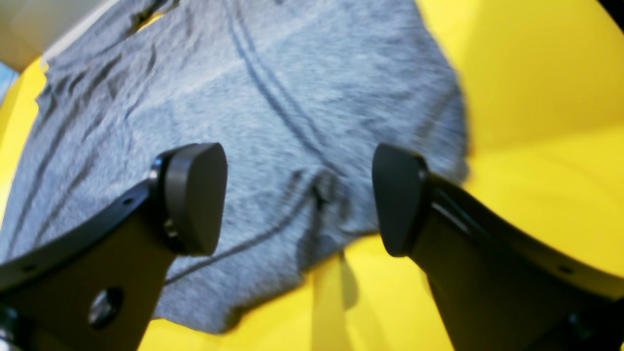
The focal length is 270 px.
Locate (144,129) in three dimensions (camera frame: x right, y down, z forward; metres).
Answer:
(-0.209, -0.057, 0.333)

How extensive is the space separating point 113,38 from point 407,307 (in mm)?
611

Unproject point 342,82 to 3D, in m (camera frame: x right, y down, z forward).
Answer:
(0.029, -0.087, 0.249)

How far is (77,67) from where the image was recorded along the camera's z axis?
19.30 inches

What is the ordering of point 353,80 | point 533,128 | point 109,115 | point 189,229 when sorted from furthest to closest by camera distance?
point 109,115
point 353,80
point 533,128
point 189,229

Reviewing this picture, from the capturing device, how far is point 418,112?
0.693ft

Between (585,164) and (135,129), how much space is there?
1.425 feet

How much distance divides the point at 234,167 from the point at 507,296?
0.23 meters

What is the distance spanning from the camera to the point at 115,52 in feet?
1.49

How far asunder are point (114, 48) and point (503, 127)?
23.03 inches

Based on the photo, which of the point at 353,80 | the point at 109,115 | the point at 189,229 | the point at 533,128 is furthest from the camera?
the point at 109,115

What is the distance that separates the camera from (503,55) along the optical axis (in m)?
0.20

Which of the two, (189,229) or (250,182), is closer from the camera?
(189,229)

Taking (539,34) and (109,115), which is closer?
(539,34)

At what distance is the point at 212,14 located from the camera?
0.38m

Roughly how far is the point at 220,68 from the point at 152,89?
0.11 meters

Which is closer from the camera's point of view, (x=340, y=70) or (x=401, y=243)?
(x=401, y=243)

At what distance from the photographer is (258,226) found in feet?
0.74

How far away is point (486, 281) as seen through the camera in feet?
0.20

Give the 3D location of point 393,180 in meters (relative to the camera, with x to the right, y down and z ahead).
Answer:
(0.028, 0.001, 0.092)

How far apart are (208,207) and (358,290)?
0.444ft

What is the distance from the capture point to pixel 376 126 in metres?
0.22

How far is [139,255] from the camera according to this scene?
0.07 meters
